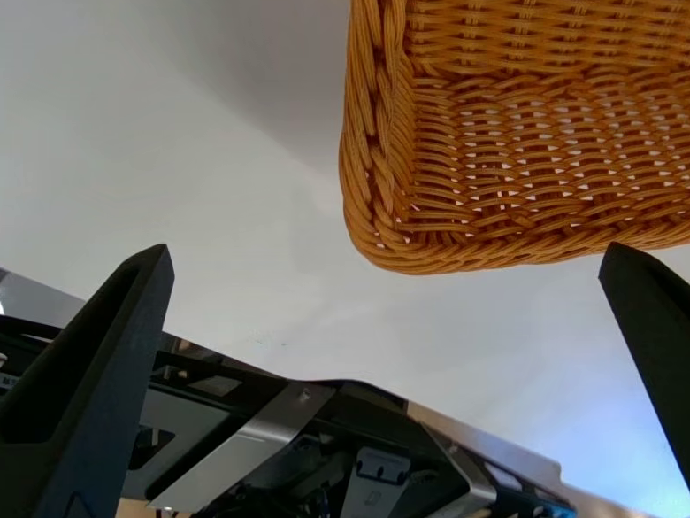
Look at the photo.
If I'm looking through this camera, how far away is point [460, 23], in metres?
Around 0.246 m
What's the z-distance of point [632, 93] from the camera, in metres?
Around 0.276 m
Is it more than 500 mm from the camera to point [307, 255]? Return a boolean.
False
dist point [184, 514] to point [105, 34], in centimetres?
Around 42.3 cm
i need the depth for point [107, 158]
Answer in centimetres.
Around 25.2 cm
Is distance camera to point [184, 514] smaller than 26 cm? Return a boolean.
False
